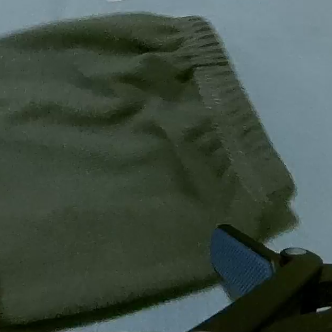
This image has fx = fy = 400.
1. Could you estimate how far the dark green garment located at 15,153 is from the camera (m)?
~0.181 m
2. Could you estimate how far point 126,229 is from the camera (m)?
~0.159 m
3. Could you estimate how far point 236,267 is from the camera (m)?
~0.120 m
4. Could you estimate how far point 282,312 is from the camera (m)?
~0.074 m
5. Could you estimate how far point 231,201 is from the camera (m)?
~0.163 m
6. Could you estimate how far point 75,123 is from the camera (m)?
~0.192 m
